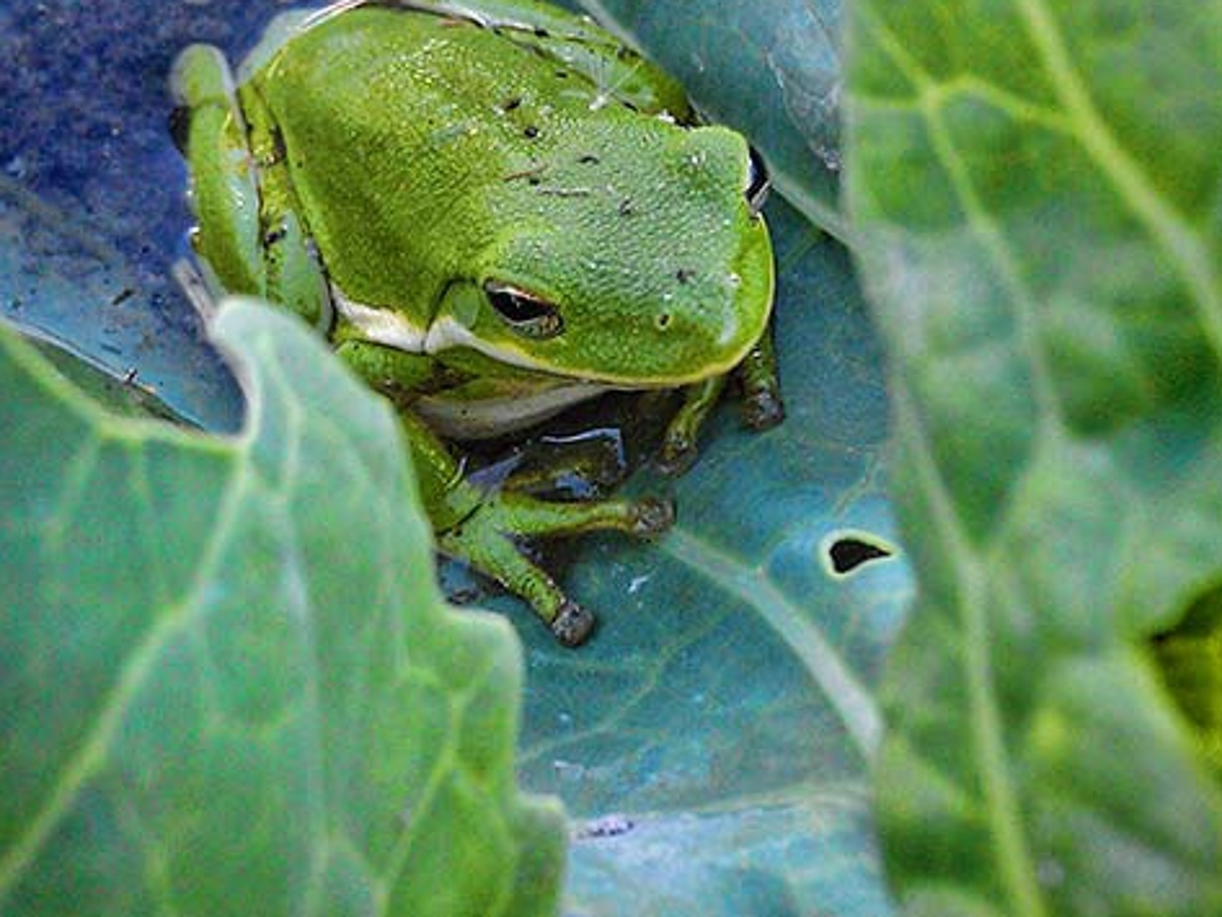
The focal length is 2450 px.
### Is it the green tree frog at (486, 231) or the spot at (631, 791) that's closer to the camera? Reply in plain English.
Between the green tree frog at (486, 231) and the spot at (631, 791), the one more in the foreground is the spot at (631, 791).

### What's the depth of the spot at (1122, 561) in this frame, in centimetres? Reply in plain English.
The spot at (1122, 561) is at a depth of 9.7 centimetres.

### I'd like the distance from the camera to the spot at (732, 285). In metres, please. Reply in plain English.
Measured from the camera, the spot at (732, 285) is 0.154 metres away.

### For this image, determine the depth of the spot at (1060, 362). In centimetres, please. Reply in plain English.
From the viewpoint of this photo, the spot at (1060, 362) is 9.8 centimetres away.

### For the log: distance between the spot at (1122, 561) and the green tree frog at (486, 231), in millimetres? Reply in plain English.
The estimated distance from the green tree frog at (486, 231) to the spot at (1122, 561) is 73 millimetres.

